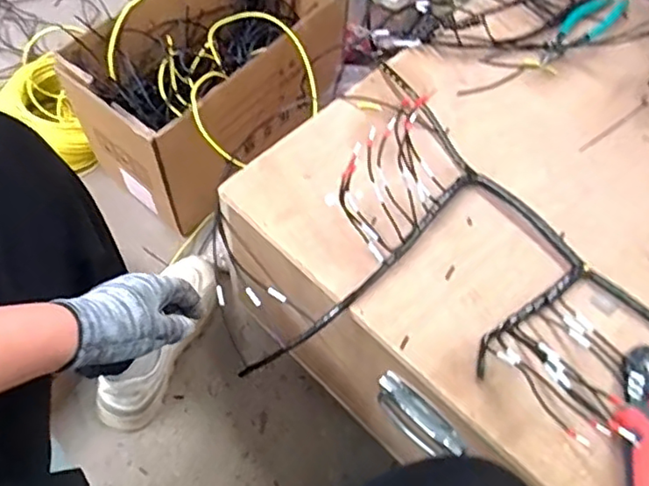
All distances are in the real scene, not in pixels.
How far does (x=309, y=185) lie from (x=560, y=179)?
0.27 meters

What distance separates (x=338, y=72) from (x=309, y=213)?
42.9 cm

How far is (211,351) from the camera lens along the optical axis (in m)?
0.85

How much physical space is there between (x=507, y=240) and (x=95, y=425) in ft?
1.85

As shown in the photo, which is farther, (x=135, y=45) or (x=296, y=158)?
(x=135, y=45)

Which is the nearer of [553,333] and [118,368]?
[553,333]

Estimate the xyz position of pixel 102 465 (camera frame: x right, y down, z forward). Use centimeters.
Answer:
(-28.3, 28.3, 76.4)

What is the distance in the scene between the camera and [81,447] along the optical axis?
0.77m

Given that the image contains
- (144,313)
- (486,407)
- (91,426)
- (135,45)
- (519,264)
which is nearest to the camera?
(144,313)

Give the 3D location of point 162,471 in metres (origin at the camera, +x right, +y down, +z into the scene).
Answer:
(-0.208, 0.294, 0.773)

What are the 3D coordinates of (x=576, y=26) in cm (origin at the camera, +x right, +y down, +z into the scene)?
(31.6, -27.1, 78.1)

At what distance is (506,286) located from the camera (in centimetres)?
60.0

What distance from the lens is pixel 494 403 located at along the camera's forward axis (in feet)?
1.78

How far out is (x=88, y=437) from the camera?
2.547 feet

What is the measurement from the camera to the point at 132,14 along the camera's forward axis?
856mm

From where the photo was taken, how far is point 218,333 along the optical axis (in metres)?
0.86

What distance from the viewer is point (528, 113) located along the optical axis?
2.363 ft

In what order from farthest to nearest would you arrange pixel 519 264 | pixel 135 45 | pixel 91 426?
pixel 135 45 → pixel 91 426 → pixel 519 264

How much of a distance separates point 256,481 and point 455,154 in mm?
477

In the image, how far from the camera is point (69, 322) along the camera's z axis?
16.33 inches

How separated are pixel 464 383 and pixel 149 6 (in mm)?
680

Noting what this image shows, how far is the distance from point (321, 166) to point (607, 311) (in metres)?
0.32

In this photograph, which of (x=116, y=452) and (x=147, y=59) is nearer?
(x=116, y=452)
